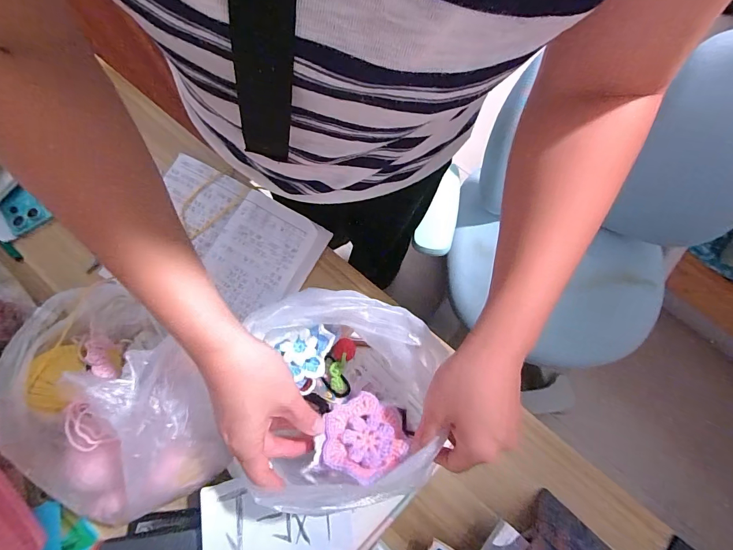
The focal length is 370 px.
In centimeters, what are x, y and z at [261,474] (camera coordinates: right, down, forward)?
(-8.5, 16.2, 29.9)

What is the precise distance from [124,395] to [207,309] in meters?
0.115

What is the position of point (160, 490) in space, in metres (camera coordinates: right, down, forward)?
(-0.196, 0.204, 0.351)

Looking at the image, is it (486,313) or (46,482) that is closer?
(486,313)

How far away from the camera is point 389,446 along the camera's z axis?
34.1 centimetres

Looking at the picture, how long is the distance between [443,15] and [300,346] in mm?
344

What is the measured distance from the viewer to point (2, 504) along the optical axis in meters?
0.394

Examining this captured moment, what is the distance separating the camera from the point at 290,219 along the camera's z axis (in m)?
0.520

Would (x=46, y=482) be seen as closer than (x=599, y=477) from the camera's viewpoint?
Yes

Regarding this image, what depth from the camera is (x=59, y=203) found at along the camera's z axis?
243 millimetres

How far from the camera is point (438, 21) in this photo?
0.170 m

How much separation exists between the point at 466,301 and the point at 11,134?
65.3 cm

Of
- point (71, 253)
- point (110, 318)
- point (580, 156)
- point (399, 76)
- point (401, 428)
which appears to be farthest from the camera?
point (71, 253)

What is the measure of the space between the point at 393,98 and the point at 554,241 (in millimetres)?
162

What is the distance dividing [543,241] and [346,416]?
0.772 ft

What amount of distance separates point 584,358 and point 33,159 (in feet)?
3.103

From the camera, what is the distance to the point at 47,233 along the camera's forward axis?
0.538 meters

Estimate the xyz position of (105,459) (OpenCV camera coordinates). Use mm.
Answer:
(-276, 196, 392)

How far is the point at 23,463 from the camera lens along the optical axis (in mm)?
372

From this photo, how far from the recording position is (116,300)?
1.463 ft

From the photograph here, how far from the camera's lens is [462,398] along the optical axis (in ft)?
0.946

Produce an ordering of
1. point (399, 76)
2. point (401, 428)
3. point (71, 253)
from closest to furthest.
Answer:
point (399, 76) → point (401, 428) → point (71, 253)
